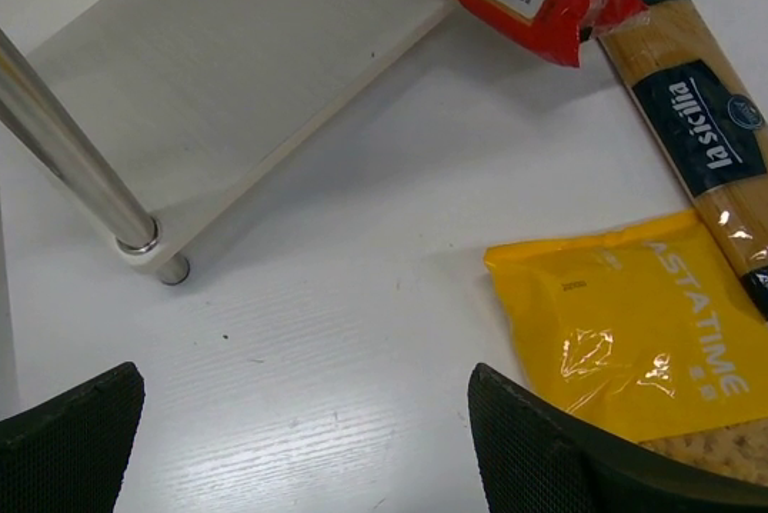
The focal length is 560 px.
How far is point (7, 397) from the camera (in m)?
0.422
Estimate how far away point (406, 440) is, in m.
0.377
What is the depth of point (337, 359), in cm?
39.7
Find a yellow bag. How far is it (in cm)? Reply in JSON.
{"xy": [643, 339], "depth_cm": 33.6}
